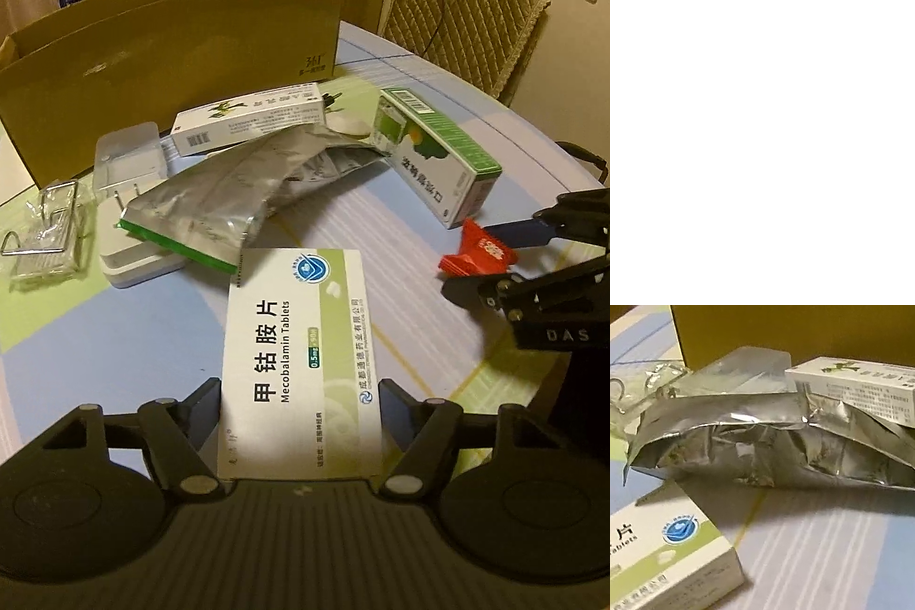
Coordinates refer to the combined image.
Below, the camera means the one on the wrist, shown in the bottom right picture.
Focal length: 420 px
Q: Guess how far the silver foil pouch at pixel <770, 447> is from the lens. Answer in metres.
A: 0.220 m
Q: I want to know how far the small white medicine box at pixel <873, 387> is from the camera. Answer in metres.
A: 0.261 m
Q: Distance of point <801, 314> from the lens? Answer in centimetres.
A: 33.9 cm
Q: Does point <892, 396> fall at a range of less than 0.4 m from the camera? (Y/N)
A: Y
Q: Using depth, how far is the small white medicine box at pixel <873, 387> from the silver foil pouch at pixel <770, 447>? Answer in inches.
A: 3.3 in
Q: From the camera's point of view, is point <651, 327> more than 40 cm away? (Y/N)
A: Y
